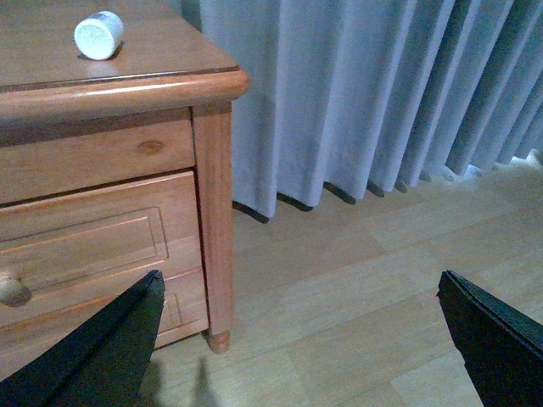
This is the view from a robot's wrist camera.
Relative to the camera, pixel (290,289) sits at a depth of 74.0 cm.
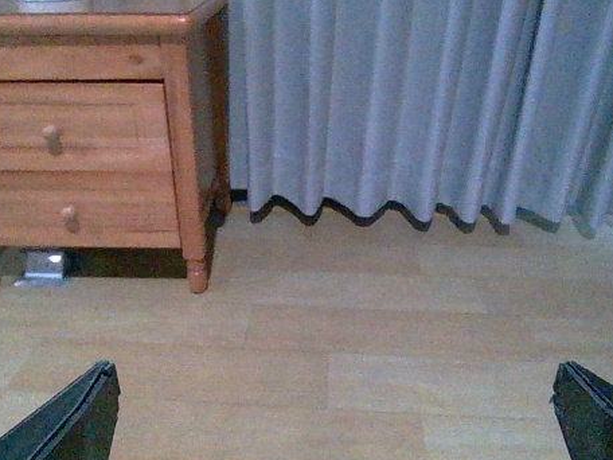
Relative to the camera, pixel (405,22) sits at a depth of 108.3 cm.
